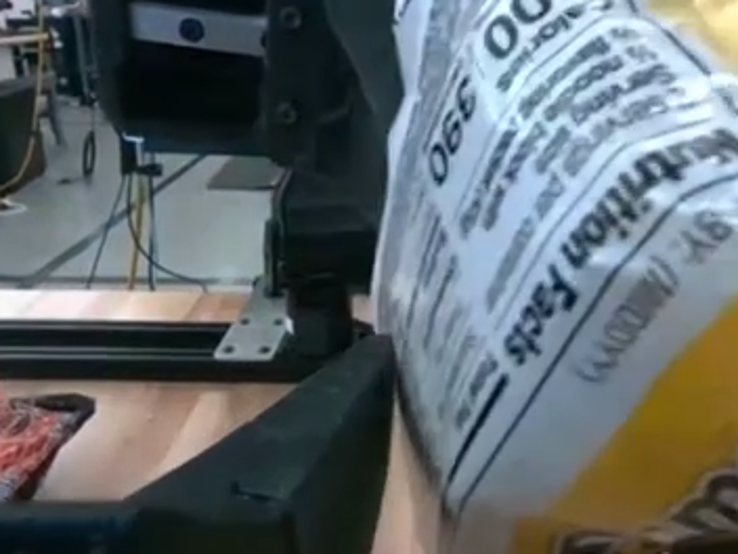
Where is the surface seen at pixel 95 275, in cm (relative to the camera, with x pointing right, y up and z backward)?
(-114.5, 1.0, -302.5)

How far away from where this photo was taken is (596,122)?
6.2cm

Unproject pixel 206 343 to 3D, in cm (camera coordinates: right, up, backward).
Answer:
(-13.9, -5.7, -61.7)

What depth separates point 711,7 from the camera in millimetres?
64

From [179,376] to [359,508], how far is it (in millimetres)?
528

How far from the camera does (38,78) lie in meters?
4.140

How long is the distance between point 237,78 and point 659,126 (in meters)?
0.151

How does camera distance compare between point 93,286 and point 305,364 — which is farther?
point 93,286

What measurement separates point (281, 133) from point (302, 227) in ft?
1.169

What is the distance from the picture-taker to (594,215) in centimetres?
6.0

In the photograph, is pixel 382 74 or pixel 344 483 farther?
pixel 382 74

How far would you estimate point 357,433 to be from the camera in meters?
0.082

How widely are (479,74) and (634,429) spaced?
41 millimetres

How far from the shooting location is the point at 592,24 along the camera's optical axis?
0.067 metres

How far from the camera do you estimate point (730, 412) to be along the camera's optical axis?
53 millimetres

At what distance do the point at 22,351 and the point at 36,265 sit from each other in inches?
108.74

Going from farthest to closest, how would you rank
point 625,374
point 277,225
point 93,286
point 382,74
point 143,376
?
point 93,286, point 143,376, point 277,225, point 382,74, point 625,374

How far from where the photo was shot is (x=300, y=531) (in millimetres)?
65

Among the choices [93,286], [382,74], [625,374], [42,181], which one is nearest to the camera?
[625,374]

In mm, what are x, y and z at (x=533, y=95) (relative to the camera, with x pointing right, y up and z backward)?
(17, 19, -69)

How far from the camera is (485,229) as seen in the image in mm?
73

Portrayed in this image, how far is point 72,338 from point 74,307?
0.265ft

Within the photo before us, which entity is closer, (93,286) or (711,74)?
(711,74)
